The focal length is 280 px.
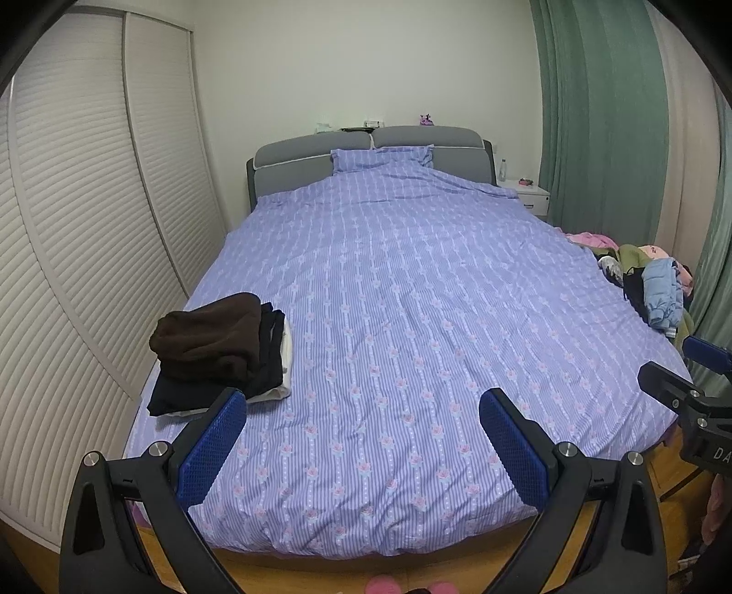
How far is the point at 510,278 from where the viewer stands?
2.716 feet

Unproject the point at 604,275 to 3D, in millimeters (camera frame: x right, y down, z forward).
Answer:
(960, -144, 806)

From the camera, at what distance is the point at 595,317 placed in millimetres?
655

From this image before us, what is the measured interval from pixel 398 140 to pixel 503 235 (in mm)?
1211

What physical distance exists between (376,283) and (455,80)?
6.771 ft

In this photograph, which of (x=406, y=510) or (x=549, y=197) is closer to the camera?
(x=406, y=510)

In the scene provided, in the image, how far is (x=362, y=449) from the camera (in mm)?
480

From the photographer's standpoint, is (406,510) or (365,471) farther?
(365,471)

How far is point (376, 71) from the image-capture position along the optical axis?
5.248 ft

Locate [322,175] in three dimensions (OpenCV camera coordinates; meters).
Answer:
(-0.272, -0.946, 1.784)

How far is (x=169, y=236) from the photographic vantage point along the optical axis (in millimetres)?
1446

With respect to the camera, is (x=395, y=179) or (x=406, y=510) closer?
(x=406, y=510)

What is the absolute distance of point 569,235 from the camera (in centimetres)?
158.0

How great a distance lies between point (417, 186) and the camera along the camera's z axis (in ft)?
5.002

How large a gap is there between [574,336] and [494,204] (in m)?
1.099

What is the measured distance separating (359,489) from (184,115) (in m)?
2.450

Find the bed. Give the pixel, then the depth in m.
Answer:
[389,320], 0.720 m

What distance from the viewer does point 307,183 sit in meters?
1.800
